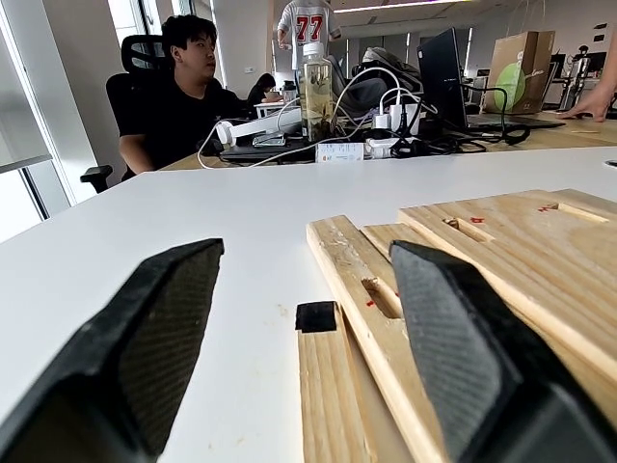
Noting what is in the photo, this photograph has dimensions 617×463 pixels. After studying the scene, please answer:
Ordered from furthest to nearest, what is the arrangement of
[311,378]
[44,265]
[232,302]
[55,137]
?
[55,137]
[44,265]
[232,302]
[311,378]

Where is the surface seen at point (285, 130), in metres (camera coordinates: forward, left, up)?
(0.693, 0.049, 0.258)

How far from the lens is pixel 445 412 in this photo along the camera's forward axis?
65 millimetres

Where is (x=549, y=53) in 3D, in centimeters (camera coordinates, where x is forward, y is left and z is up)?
(101.2, -85.5, 65.1)

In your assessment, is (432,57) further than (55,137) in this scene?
No

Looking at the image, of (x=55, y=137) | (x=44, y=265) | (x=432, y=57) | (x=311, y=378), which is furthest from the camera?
(x=55, y=137)

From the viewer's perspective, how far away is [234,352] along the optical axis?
0.513 feet

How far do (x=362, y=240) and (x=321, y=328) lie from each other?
0.277 ft

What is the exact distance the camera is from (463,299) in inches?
2.37

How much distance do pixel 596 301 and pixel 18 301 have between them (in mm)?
356

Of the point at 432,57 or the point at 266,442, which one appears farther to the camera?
the point at 432,57

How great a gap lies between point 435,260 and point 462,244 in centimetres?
13.0

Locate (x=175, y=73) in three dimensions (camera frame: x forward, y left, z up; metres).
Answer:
(1.079, 0.481, 0.609)

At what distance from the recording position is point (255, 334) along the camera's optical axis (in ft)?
0.548

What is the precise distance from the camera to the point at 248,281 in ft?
0.707

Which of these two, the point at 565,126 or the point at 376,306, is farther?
the point at 565,126

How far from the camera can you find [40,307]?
208 millimetres

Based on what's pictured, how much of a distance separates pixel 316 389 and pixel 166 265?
0.081 m

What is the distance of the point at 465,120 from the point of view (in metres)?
0.796

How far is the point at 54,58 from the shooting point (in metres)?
1.200

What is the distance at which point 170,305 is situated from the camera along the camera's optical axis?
0.213 feet

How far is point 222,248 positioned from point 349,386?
74 millimetres

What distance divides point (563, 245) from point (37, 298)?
360 millimetres
